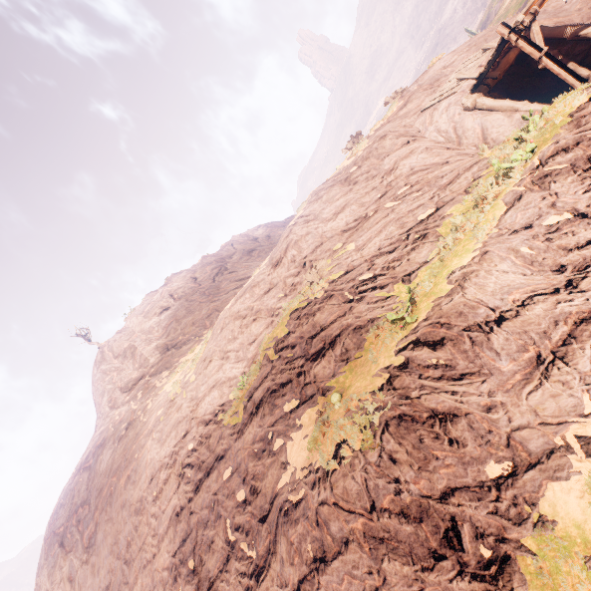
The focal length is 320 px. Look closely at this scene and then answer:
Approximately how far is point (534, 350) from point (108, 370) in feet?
118

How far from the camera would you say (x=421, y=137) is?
13.3 meters

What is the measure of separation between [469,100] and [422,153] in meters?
2.50

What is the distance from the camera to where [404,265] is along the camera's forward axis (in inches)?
342

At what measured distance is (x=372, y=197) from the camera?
12.9 metres

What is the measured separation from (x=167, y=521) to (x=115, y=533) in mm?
6949

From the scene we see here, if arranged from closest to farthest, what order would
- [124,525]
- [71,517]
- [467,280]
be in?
[467,280] < [124,525] < [71,517]

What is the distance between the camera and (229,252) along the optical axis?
42.7 metres

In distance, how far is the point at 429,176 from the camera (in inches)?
435

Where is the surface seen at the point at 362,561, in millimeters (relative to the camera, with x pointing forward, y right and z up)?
(4568, 977, -3892)

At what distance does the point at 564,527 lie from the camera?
3412 millimetres

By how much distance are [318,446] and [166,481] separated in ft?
30.8

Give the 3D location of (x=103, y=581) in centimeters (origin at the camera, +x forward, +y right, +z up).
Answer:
(1481, -913, -1360)

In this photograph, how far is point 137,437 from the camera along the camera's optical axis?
18183mm

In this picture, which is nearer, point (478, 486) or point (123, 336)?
point (478, 486)

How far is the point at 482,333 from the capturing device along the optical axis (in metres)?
5.19

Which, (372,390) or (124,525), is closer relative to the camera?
(372,390)

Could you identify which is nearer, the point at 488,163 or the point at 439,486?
the point at 439,486

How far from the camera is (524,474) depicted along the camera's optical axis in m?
3.95

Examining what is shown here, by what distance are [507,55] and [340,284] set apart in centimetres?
1198

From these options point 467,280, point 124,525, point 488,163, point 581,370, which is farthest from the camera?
point 124,525

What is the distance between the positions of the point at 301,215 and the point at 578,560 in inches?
548

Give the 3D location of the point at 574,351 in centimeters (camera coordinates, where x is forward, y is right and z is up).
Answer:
(437, 384, -77)
